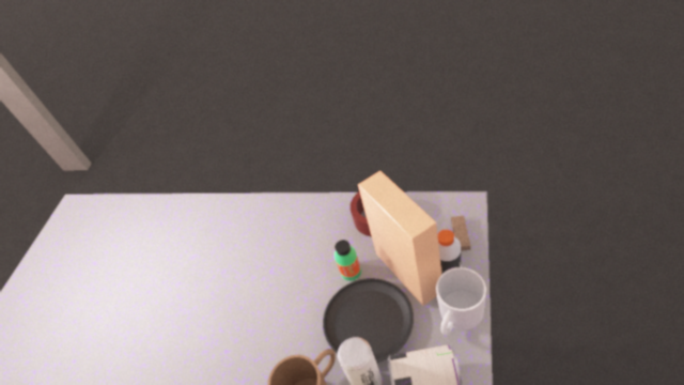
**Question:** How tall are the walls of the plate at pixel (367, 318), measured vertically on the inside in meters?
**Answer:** 0.013

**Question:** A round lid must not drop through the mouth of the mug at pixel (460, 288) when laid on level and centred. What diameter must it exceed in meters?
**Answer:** 0.079

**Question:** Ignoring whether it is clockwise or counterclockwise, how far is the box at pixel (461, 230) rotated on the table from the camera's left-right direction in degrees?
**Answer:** 89

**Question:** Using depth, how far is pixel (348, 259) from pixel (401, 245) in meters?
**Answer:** 0.146

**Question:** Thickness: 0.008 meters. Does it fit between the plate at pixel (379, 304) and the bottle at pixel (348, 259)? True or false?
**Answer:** true

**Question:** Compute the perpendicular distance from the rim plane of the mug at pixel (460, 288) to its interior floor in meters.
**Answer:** 0.072

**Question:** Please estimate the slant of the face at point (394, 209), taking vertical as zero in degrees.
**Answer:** 90

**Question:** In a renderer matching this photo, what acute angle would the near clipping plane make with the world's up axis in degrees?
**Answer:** 47

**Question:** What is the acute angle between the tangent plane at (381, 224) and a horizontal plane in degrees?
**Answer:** 90

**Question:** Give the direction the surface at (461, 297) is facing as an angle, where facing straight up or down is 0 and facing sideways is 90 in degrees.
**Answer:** 0

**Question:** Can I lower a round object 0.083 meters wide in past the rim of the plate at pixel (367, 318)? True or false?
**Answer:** true

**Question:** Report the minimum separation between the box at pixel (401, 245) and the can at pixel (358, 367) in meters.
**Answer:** 0.151

